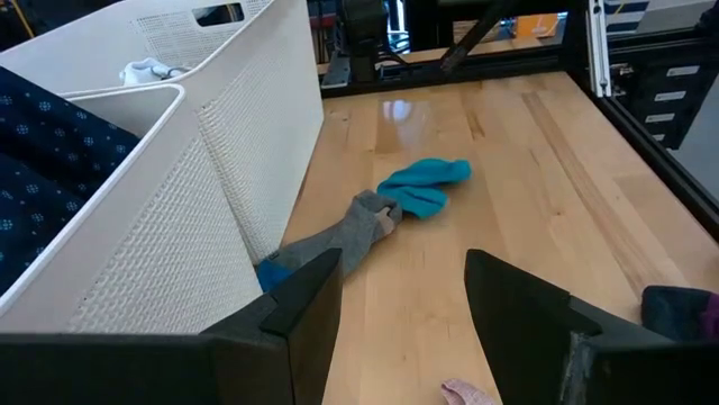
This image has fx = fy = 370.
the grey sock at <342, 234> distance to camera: 16 inches.
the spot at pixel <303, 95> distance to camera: 22 inches.
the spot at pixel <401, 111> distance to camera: 27 inches.
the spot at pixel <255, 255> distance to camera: 15 inches.
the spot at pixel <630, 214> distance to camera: 16 inches.
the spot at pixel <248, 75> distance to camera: 14 inches.
